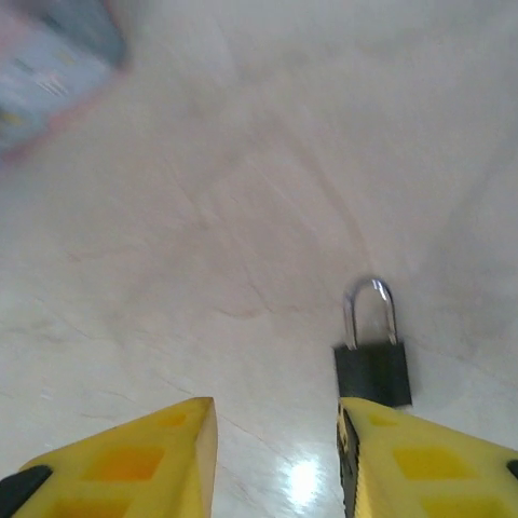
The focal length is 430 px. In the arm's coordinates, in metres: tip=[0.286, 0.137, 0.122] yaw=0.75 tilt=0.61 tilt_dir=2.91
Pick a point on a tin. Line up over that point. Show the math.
Tin: pixel (4, 76)
Where the gripper would land: (359, 345)
Gap right in the image ≈ -0.175 m
Gap up in the image ≈ 0.138 m
Image right, in the arm's axes = (cos(yaw), sin(yaw)) = (cos(0.75), sin(0.75)) = (0.732, 0.682)
Image up, in the arm's axes = (-sin(yaw), cos(yaw)) = (-0.682, 0.732)
Move = gap right × image right + gap up × image up = -0.175 × (0.732, 0.682) + 0.138 × (-0.682, 0.732) = (-0.222, -0.018) m
Target = tip + move = (0.286, 0.137) + (-0.222, -0.018) = (0.064, 0.119) m
Distance to move = √((-0.222)² + (-0.018)²) = 0.223 m
Lined up to begin with (within 0.02 m)? 0.223 ≥ 0.02, so no
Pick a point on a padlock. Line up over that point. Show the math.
Padlock: pixel (371, 372)
Where the gripper would land: (359, 345)
Gap right in the image ≈ 0.005 m
Gap up in the image ≈ -0.012 m
Image right, in the arm's axes = (cos(yaw), sin(yaw)) = (cos(0.75), sin(0.75)) = (0.732, 0.682)
Image up, in the arm's axes = (-sin(yaw), cos(yaw)) = (-0.682, 0.732)
Move = gap right × image right + gap up × image up = 0.005 × (0.732, 0.682) + (-0.012) × (-0.682, 0.732) = (0.012, -0.005) m
Target = tip + move = (0.286, 0.137) + (0.012, -0.005) = (0.298, 0.132) m
Distance to move = √(0.012² + (-0.005)²) = 0.013 m
Lined up to begin with (within 0.02 m)? 0.013 < 0.02, so yes
